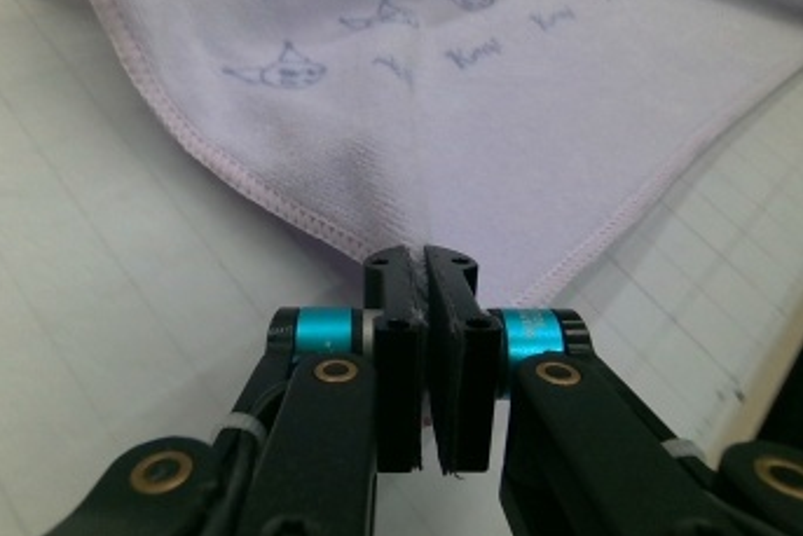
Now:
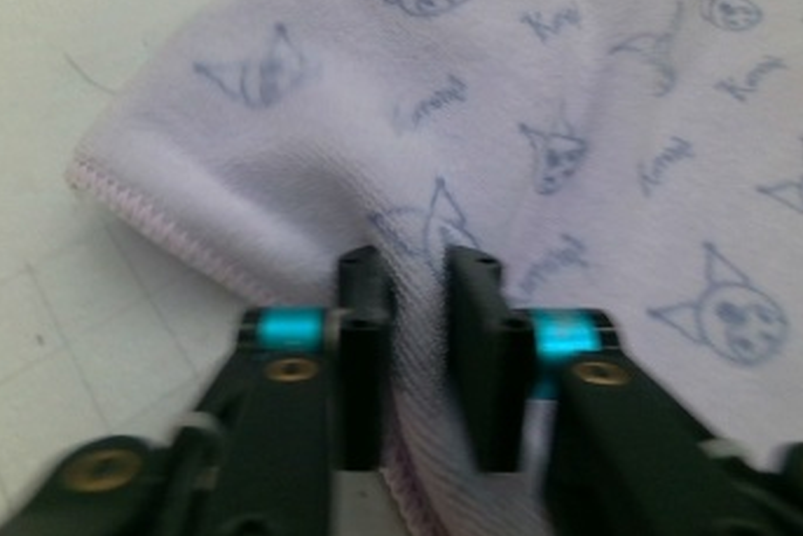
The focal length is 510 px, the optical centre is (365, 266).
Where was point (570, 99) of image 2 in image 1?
out of view
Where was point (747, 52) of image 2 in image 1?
out of view
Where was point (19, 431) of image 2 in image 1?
out of view
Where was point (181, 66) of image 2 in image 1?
out of view
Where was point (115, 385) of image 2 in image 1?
[1, 66]
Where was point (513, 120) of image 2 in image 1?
out of view
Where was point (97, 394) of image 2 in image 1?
out of view
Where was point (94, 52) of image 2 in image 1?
out of view
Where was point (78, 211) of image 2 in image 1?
out of view
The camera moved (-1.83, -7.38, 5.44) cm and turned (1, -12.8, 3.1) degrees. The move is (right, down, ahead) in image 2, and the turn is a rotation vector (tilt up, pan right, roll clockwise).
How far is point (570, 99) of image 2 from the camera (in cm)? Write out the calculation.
Same point in image 1: out of view, so can't triangulate
Estimated depth ≈ 14.6 cm
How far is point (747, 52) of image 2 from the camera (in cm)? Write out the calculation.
Same point in image 1: out of view, so can't triangulate
Estimated depth ≈ 16.8 cm
